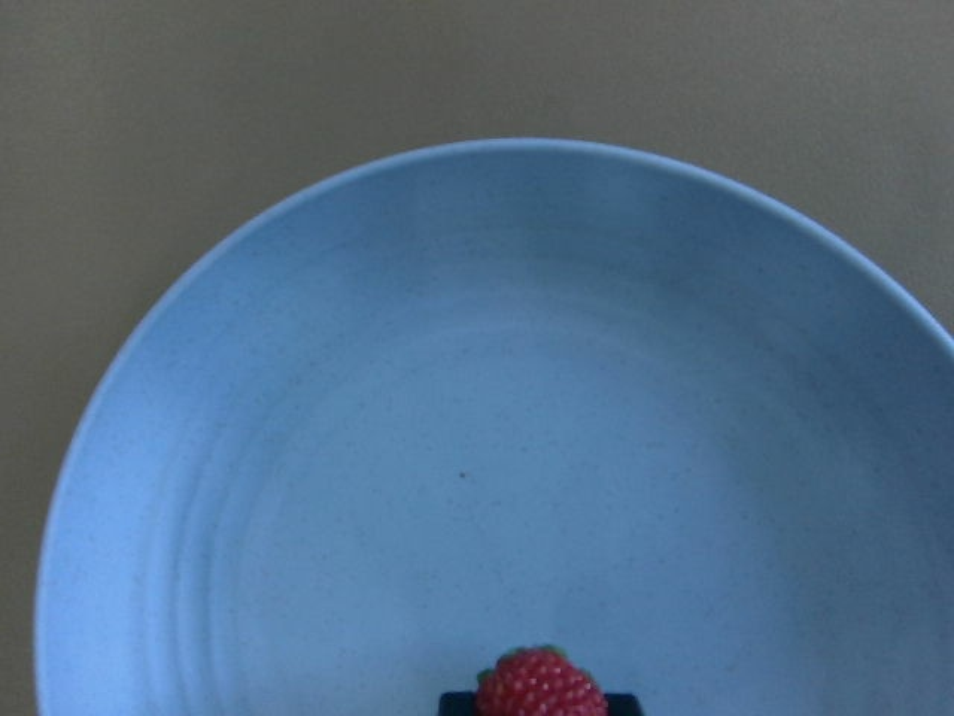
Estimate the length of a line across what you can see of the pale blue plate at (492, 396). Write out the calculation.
Actual size ~ 12.2 cm
Edge pixels: (495, 140), (495, 654)
Apparent size = 654 - 140 = 514 px
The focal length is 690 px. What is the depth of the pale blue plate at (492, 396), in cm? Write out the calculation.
Distance = focal length * actual size / apparent size = 690 * 12.2 / 514 = 16.4 cm
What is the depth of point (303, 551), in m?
0.181
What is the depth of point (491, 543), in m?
0.173
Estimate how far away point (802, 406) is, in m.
0.157
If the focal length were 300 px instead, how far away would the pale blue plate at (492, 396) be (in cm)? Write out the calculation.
Distance = focal length * actual size / apparent size = 300 * 12.2 / 514 = 7.1 cm
